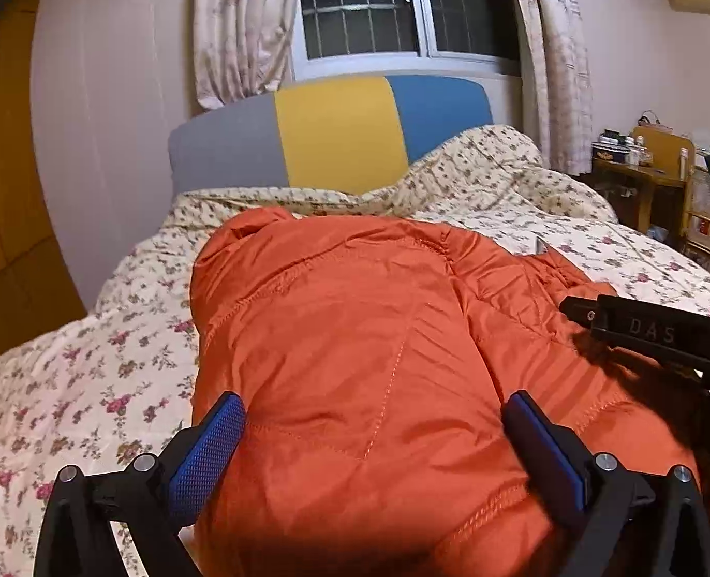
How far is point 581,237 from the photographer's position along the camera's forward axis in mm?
385

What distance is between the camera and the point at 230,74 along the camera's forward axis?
0.887m

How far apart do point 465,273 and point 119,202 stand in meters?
1.541

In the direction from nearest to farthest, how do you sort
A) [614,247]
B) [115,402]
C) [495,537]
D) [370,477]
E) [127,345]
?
[495,537]
[370,477]
[115,402]
[127,345]
[614,247]

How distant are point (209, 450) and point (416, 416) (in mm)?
64

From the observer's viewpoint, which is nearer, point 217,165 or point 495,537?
point 495,537

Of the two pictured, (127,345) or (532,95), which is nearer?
(127,345)

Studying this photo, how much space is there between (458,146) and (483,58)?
0.684m

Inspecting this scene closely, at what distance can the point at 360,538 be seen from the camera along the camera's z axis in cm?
6.6

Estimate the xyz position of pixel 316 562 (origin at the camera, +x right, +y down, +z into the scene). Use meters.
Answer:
(-0.012, 0.074, 0.063)

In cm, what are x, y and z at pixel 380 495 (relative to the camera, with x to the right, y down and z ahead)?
(0.6, 5.7, 7.4)

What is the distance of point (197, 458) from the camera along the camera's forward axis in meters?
0.069

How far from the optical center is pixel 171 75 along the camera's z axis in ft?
3.038

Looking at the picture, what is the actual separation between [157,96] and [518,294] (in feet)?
4.784

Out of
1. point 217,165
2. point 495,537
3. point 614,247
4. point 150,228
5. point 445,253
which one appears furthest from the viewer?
point 150,228

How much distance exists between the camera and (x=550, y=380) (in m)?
0.113

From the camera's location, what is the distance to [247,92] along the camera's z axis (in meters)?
0.940

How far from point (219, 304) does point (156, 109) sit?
53.81 inches

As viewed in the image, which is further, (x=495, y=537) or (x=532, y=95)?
(x=532, y=95)

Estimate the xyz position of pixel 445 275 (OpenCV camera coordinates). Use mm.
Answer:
(47, -7, 163)

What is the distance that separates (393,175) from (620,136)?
154.8 centimetres

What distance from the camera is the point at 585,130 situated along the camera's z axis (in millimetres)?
1026

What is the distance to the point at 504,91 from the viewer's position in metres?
1.143
